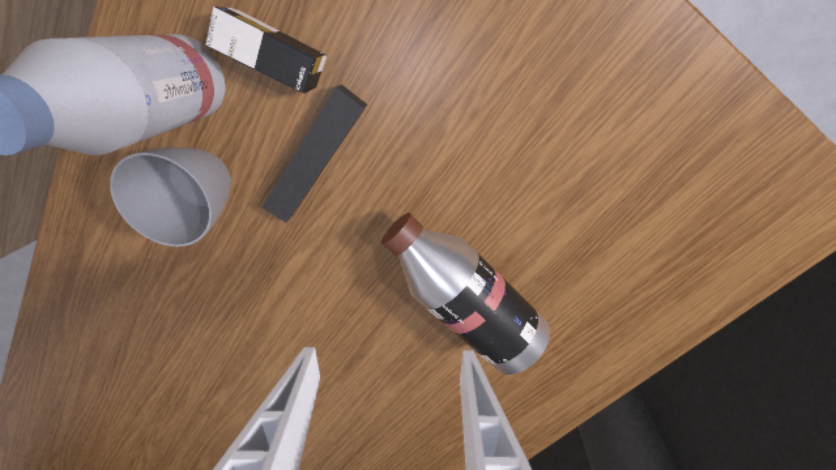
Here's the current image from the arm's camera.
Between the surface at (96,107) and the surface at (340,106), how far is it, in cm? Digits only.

13

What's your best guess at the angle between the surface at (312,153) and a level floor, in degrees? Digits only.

0

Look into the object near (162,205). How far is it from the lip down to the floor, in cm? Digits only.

5

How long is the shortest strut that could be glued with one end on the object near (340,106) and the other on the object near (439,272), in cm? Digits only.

6

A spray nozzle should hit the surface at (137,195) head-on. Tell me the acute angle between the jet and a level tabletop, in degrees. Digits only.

10

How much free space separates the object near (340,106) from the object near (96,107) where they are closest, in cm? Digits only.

6

